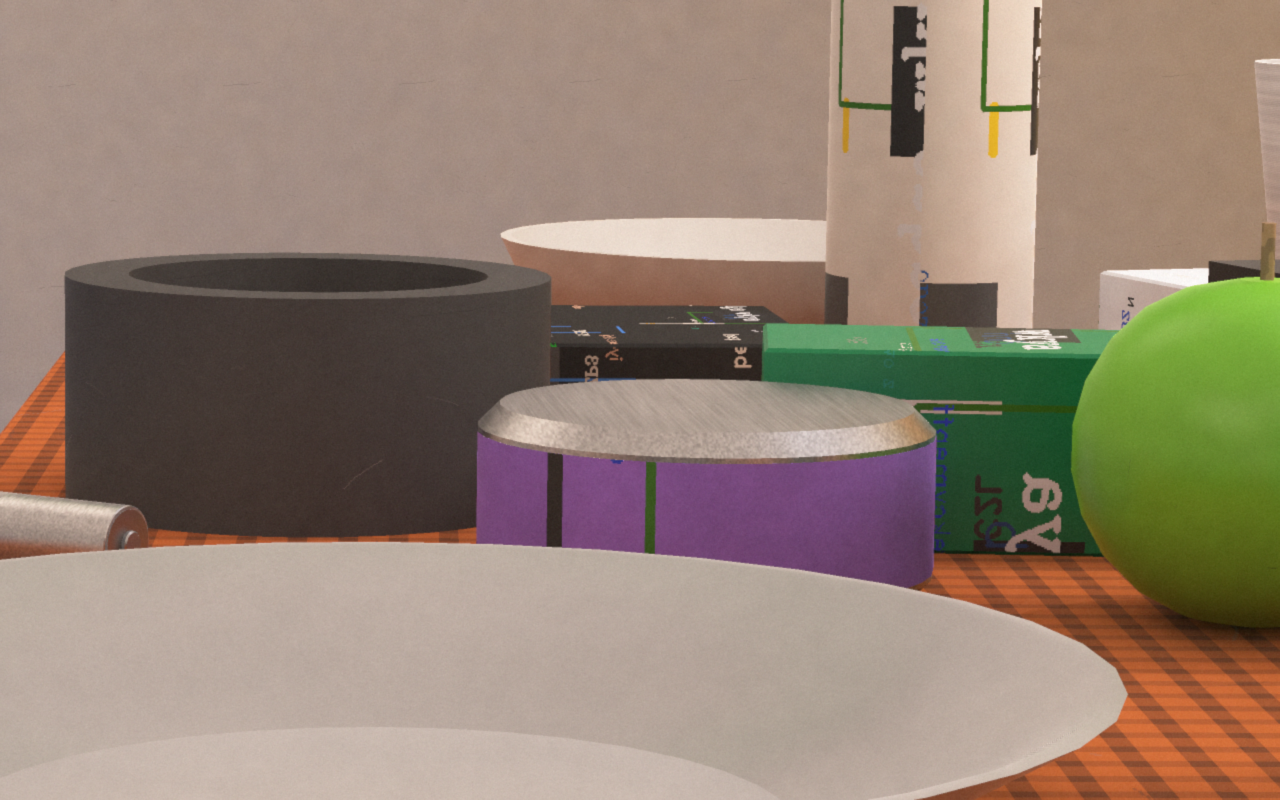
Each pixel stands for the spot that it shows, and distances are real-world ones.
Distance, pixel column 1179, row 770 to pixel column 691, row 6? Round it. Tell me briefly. That's roughly 3.2 m.
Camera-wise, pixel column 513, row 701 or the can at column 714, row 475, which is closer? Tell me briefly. That's pixel column 513, row 701.
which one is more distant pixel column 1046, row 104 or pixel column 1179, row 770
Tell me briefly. That would be pixel column 1046, row 104.
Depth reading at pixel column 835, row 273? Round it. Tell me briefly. Approximately 1.0 m.
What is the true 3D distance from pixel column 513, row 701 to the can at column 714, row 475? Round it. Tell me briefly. Around 0.1 m, point to point.
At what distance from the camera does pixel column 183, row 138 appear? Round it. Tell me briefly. It's roughly 3.5 m from the lens.
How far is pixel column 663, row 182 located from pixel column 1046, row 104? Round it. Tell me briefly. Roughly 0.5 m.
